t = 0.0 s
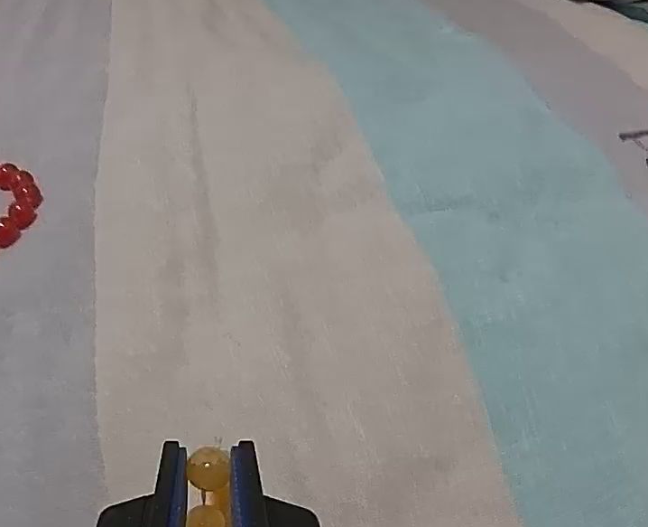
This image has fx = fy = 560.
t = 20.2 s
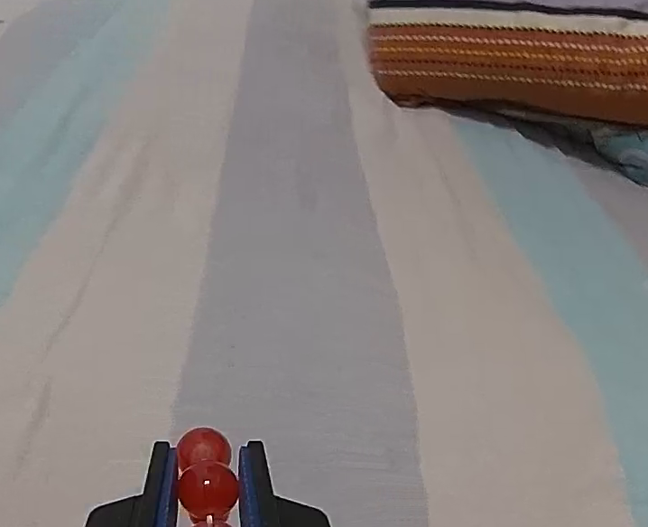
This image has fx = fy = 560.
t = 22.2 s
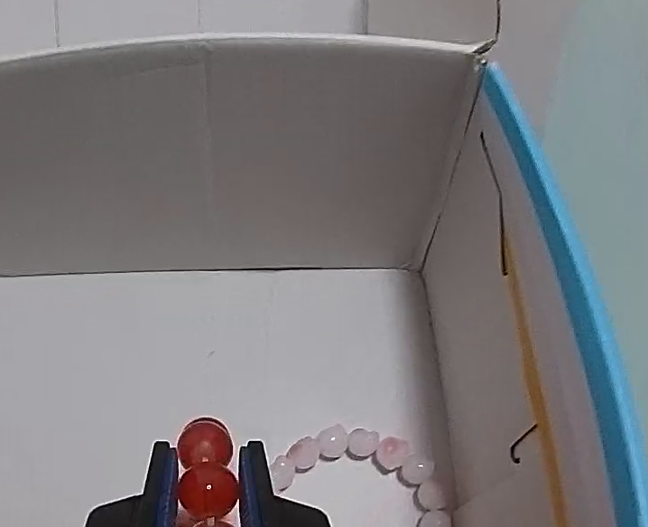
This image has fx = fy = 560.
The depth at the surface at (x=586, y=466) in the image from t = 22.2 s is 11.0 centimetres.
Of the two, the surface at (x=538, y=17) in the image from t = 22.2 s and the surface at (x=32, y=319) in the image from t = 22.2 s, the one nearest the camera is the surface at (x=32, y=319) in the image from t = 22.2 s.
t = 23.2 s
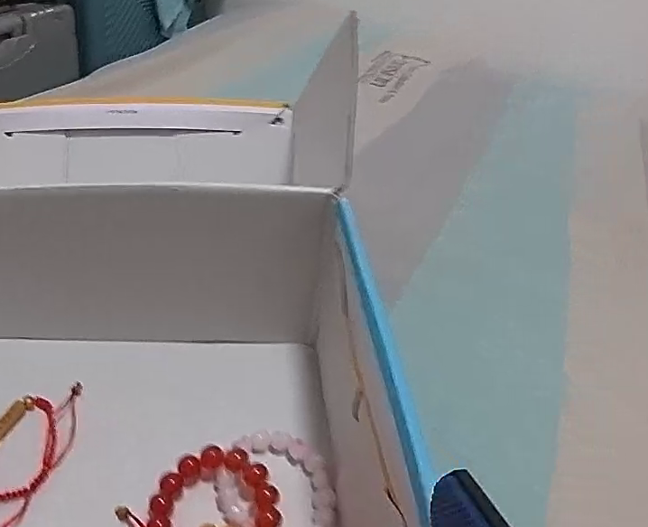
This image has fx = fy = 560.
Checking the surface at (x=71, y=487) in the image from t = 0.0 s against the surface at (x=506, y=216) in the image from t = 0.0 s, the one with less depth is the surface at (x=71, y=487) in the image from t = 0.0 s.
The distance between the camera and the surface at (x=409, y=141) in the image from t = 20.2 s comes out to 64.8 centimetres.
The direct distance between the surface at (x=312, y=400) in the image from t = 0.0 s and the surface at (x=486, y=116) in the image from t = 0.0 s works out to 23.0 centimetres.
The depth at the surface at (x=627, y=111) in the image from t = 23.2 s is 110.6 centimetres.
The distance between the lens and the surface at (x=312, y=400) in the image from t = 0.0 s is 19.5 centimetres.
